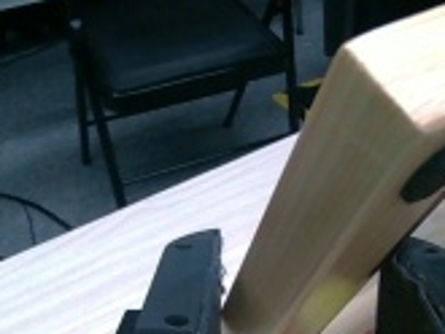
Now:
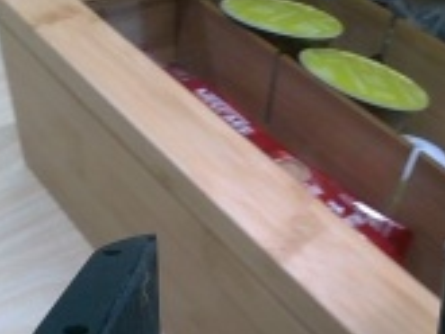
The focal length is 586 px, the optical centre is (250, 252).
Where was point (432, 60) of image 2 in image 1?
out of view
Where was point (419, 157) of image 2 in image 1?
out of view
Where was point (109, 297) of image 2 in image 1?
on the gripper
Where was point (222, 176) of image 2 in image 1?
out of view
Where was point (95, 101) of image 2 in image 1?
out of view
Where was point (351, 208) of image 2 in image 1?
out of view
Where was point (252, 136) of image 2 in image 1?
out of view
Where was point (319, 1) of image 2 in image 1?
out of view
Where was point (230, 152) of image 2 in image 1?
out of view
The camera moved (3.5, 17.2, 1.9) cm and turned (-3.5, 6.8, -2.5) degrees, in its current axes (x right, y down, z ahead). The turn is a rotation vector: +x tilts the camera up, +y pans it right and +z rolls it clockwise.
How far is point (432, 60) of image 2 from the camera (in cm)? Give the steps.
Match in image 1: out of view, so can't triangulate
Depth ~ 25.1 cm
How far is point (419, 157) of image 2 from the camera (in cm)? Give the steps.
Match in image 1: out of view, so can't triangulate
Depth ~ 19.1 cm
